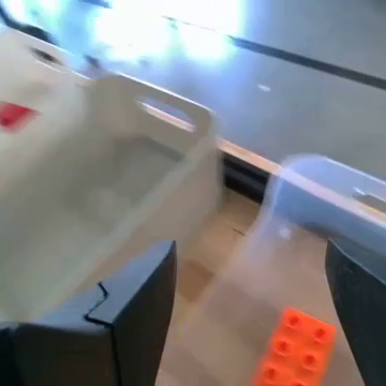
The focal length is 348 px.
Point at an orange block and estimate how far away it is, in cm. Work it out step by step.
Pixel: (300, 342)
Opposite edges: (269, 345), (326, 367)
Span in the image = sqrt((326 - 269)**2 + (367 - 345)**2) = 61 px
Actual span ~ 3.2 cm
Distance from the camera = focal length * actual span / span in the image = 348 * 3.2 / 61 = 18.3 cm
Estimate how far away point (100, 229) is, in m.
0.296
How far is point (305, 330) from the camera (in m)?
0.198
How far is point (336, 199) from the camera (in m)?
0.218
